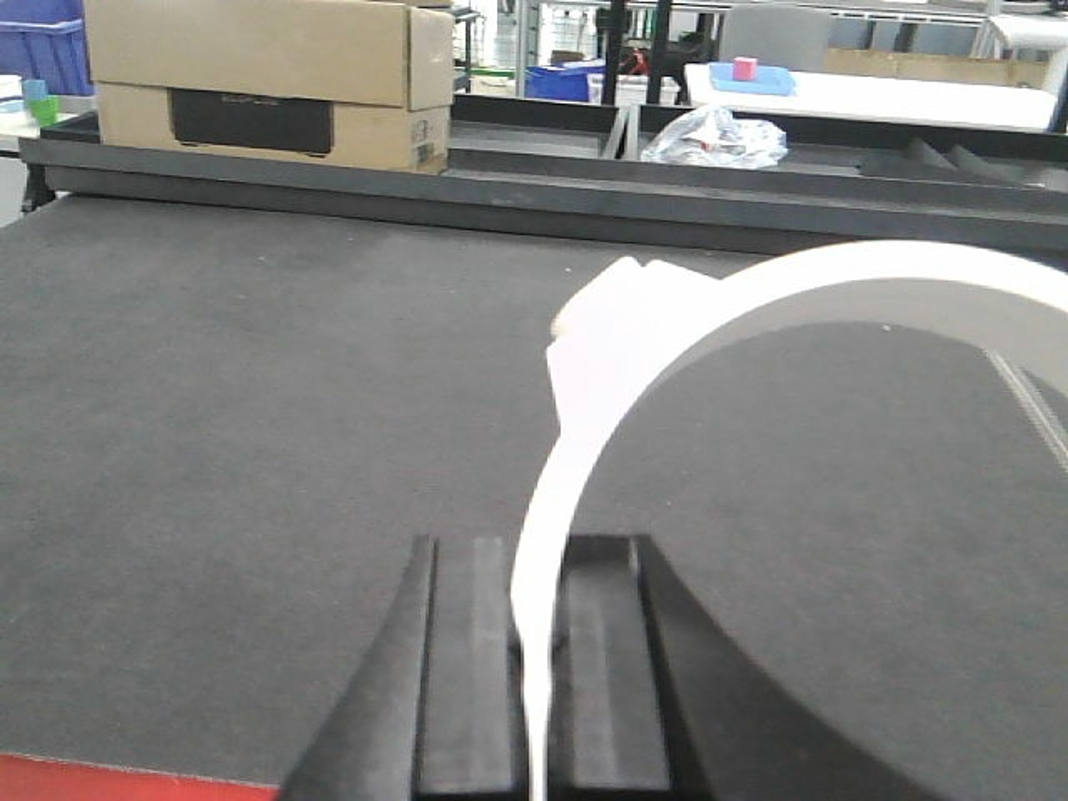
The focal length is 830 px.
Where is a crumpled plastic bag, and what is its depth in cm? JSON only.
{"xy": [710, 137], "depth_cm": 180.8}
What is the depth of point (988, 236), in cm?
111.4
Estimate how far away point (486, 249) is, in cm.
113.4
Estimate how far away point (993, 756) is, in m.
0.481
